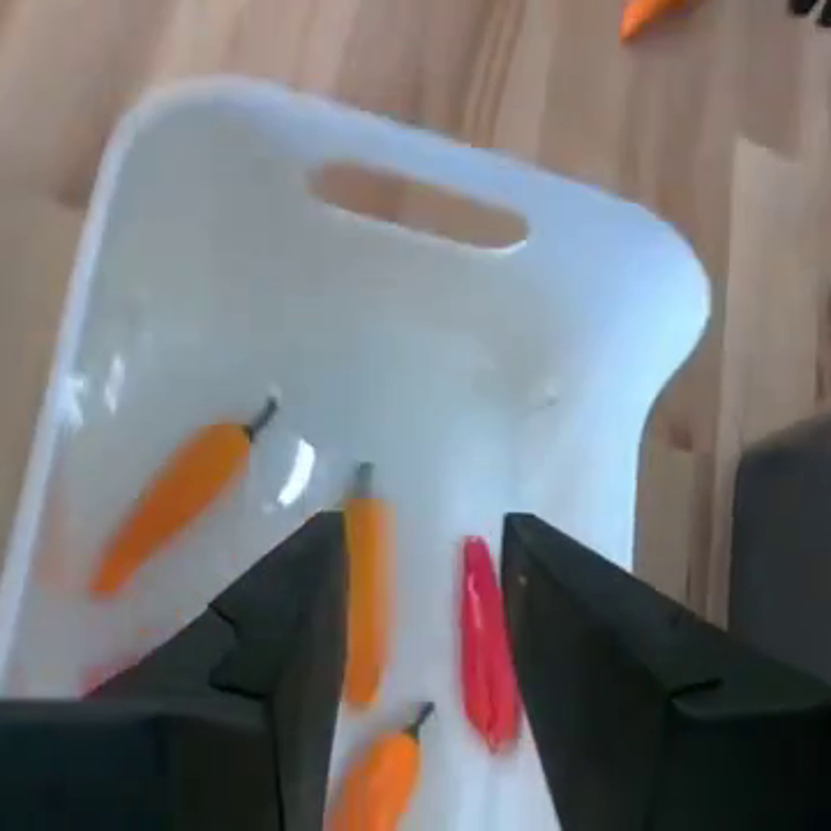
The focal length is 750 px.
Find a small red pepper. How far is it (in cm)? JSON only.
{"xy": [490, 689], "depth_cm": 20.8}
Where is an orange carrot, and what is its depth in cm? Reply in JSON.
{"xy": [208, 460], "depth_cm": 20.0}
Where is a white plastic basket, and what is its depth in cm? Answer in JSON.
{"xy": [465, 365], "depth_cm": 23.1}
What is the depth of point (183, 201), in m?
0.169
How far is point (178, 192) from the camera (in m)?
0.165
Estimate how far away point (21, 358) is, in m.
0.205
